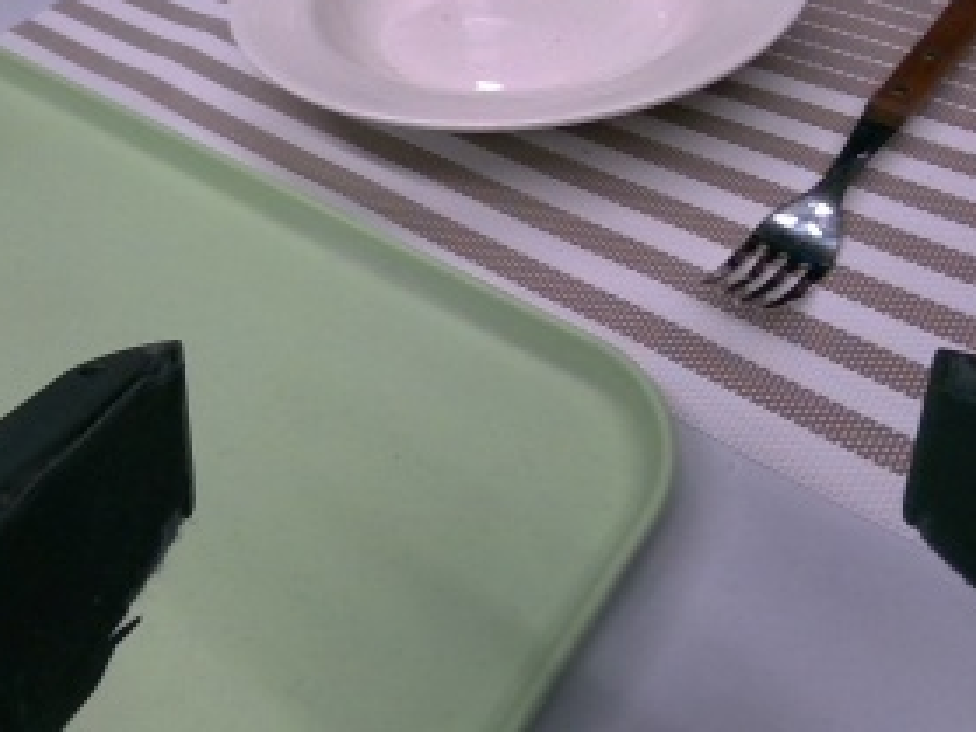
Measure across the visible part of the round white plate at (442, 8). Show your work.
Real size ~ 19.2 cm
Opposite edges: (232, 10), (795, 10)
Size in pixels = 795 - 232 = 563 px
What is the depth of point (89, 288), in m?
0.236
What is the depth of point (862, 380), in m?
0.191
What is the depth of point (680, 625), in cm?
15.8
